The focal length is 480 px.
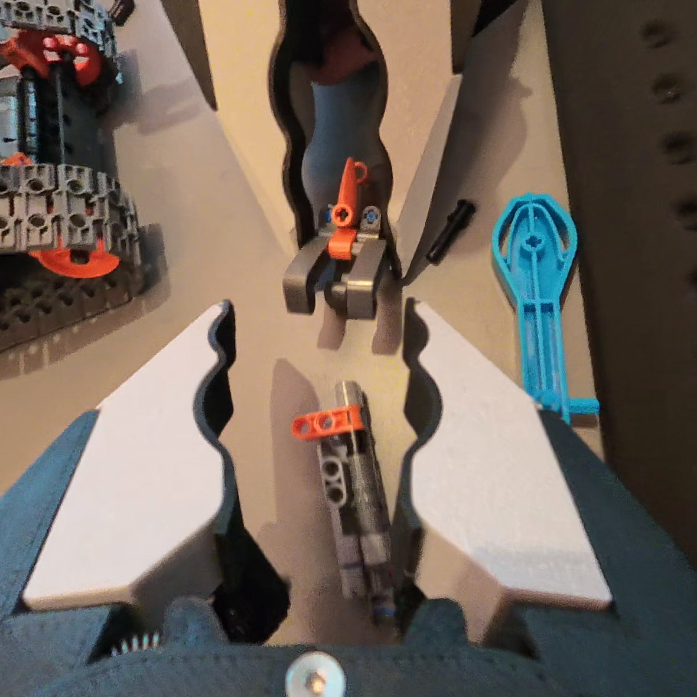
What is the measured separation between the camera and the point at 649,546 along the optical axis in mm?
70

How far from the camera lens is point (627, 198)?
0.149 meters

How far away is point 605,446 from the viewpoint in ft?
0.472

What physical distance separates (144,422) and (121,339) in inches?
5.24

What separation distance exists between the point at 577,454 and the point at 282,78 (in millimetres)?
137

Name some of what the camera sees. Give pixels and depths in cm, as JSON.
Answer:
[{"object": "grey rod assembly", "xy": [351, 481], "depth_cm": 15.1}]

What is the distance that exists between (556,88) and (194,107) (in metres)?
0.162

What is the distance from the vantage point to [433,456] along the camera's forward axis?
82mm

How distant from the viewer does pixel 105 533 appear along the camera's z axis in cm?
6.6

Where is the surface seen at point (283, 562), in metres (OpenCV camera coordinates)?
(-0.023, 0.073, 0.160)

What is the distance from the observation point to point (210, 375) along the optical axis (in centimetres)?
9.9

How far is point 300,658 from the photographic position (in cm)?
5.1

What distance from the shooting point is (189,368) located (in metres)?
0.101

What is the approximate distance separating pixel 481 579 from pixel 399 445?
98 mm

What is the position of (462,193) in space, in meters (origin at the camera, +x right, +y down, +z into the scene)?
(0.042, -0.058, 0.183)
